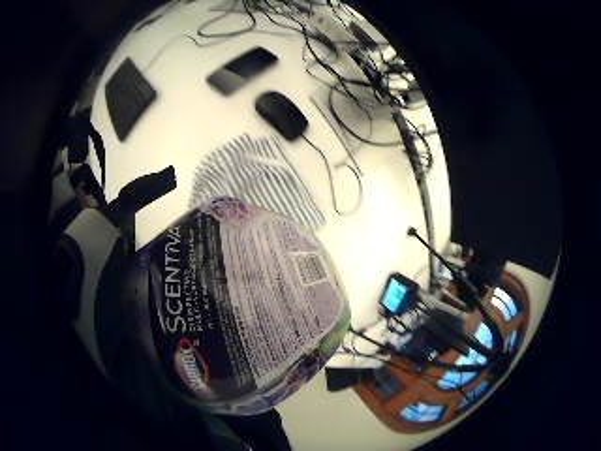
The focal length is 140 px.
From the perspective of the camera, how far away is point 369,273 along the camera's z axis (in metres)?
0.395

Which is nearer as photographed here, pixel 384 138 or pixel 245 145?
pixel 245 145

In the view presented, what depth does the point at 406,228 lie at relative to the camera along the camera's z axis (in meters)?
0.411

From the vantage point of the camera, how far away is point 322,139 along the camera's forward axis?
0.876ft

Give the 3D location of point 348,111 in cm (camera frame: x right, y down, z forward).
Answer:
(10.4, -25.3, 28.1)

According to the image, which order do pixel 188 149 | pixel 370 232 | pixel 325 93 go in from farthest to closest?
pixel 370 232 → pixel 325 93 → pixel 188 149

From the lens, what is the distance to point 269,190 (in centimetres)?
23.3

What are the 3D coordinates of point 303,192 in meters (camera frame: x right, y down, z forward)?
(-0.003, -0.045, 0.256)

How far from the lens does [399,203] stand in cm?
38.0

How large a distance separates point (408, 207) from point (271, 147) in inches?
17.35

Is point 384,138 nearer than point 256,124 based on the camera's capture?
No

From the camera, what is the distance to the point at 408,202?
1.292ft

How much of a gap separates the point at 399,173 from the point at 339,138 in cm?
22.9

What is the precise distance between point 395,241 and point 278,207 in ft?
1.259

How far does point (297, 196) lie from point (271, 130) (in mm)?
129

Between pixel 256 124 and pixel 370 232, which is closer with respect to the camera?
pixel 256 124

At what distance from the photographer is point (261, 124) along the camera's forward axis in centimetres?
21.6

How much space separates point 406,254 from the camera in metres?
0.446

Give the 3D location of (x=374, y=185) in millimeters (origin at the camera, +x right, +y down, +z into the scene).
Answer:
(181, -84, 342)

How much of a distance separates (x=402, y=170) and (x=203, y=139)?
50.6 cm

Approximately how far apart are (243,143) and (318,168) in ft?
0.485

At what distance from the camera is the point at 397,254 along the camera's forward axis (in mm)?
423

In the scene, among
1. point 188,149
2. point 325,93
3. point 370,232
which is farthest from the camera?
point 370,232
